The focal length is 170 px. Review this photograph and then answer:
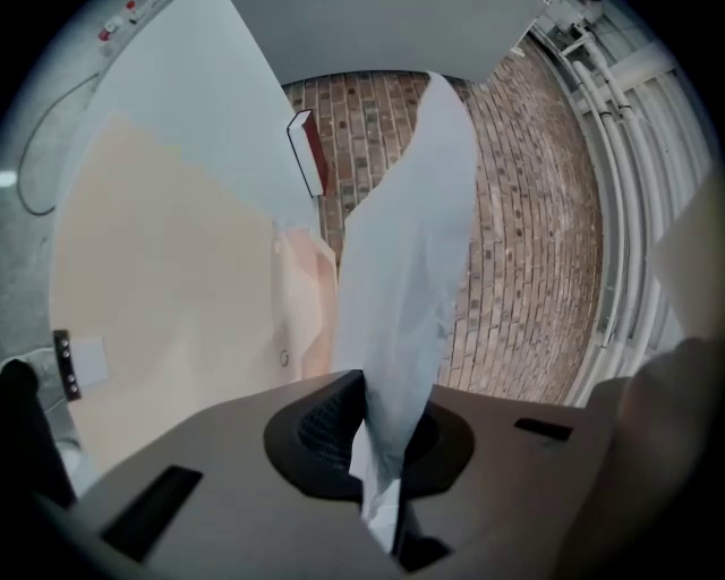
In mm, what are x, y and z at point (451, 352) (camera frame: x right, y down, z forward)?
(426, 305, 738)

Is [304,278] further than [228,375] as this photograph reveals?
Yes

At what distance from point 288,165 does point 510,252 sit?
3.055 feet

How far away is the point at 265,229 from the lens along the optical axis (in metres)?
0.275

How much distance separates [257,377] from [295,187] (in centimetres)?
44.8

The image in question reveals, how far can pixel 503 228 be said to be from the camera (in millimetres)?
626

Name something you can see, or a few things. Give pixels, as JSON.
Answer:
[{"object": "paper", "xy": [402, 272]}]

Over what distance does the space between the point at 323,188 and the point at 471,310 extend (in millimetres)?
786

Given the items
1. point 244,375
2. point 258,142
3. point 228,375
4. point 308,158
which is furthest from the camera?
point 308,158

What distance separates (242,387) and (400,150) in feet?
2.829

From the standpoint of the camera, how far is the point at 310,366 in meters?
0.392

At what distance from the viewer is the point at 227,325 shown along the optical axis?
0.574 feet

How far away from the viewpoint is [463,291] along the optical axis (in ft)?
2.238

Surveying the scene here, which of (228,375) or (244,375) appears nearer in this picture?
(228,375)

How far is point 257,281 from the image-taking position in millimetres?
246

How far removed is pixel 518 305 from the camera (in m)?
0.693

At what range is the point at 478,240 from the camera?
64.0 cm

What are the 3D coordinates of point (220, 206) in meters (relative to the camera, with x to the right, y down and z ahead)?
(-0.180, -0.105, 0.169)
